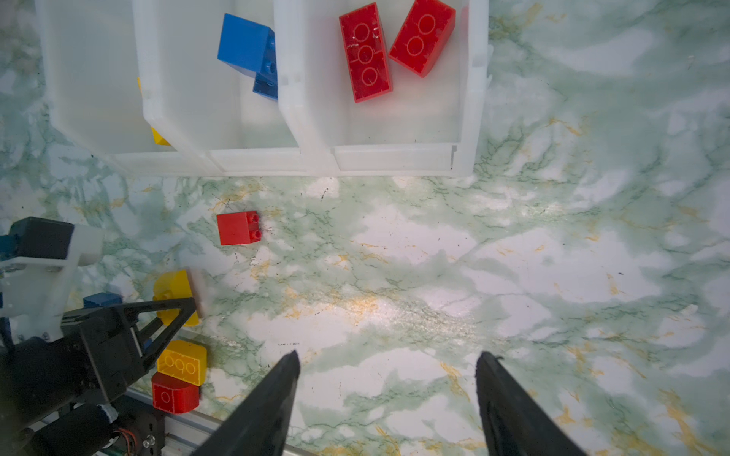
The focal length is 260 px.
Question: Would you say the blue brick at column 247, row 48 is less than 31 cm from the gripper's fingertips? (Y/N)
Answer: Y.

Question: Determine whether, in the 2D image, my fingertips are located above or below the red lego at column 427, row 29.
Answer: Below.

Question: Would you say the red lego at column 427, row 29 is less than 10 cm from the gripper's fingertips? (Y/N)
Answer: N.

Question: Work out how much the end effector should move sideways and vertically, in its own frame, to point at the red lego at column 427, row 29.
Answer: 3.5 cm to the right, 12.3 cm up.

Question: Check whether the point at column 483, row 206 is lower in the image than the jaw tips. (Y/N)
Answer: N.

